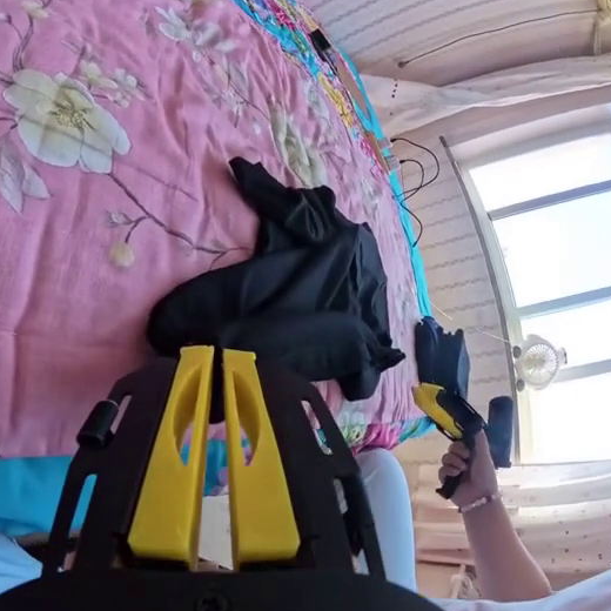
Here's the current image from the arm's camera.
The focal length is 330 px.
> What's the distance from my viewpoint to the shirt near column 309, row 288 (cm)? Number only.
40.3
